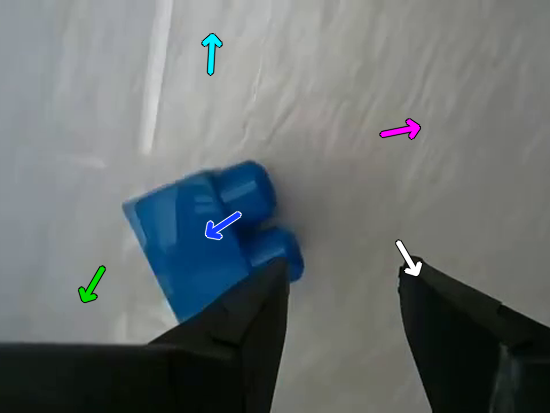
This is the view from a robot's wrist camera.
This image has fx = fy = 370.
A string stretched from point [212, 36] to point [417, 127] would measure 4.2 inches.
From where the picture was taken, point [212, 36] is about 6.8 inches away.
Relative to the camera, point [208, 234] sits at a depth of 6.0 inches.
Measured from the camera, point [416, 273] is 3.4 inches away.
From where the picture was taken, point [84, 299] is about 7.5 inches away.
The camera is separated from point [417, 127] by 7.0 inches.
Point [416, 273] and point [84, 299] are 6.6 inches apart.
